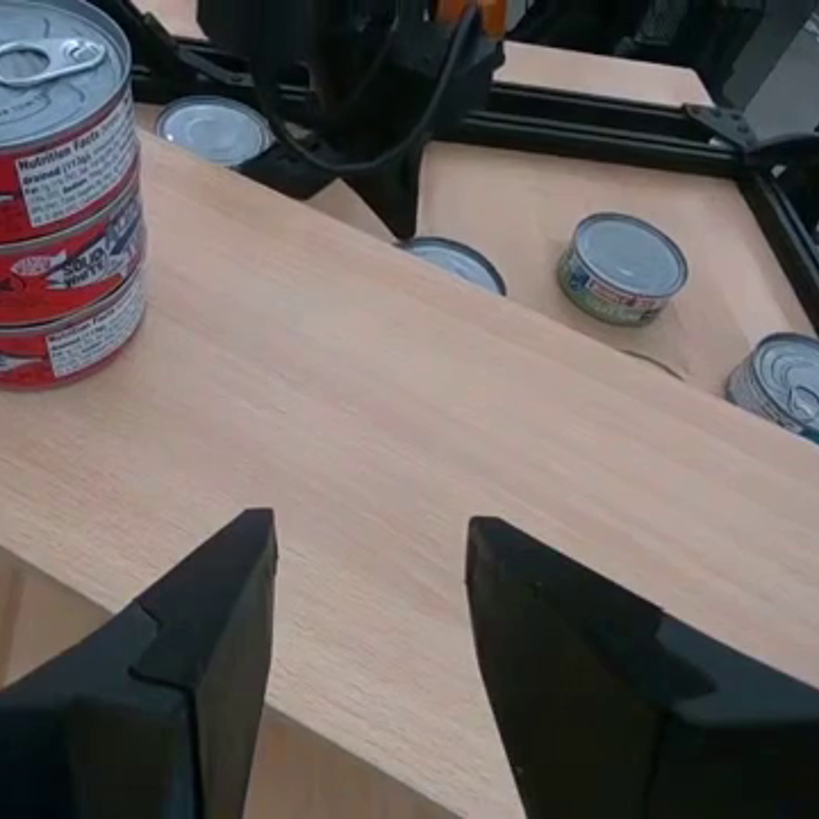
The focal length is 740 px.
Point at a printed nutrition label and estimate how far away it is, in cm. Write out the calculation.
Location: (73, 171)
Edge pixels: (69, 142), (101, 194)
Size in the image = sqrt((101 - 69)**2 + (194 - 142)**2) = 61 px
Real size ~ 1.7 cm
Depth = focal length * real size / size in the image = 740 * 1.7 / 61 = 20.6 cm
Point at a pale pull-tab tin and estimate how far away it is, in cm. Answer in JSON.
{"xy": [73, 55], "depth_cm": 20.4}
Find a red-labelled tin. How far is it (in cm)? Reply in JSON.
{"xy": [10, 285], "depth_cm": 21.0}
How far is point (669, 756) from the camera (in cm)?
5.8
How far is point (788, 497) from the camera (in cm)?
27.1
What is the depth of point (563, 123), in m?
0.642
